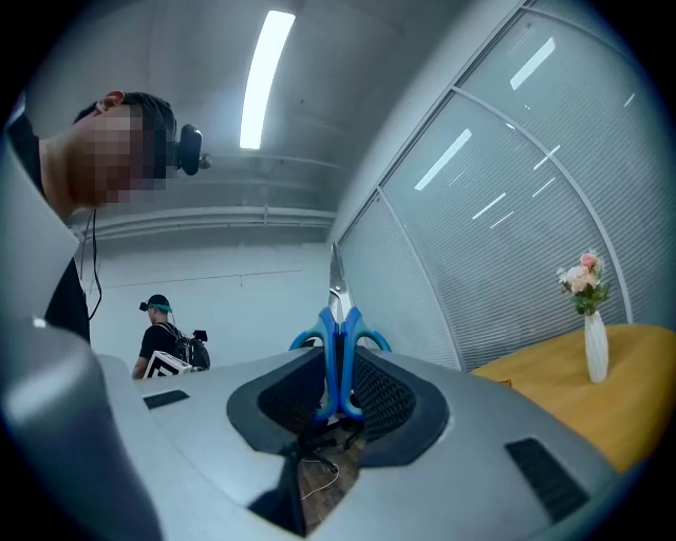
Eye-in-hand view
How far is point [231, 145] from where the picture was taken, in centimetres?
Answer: That's 149.2 centimetres.
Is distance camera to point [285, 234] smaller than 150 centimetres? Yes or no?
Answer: no
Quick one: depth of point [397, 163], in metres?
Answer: Depth: 1.245 metres.
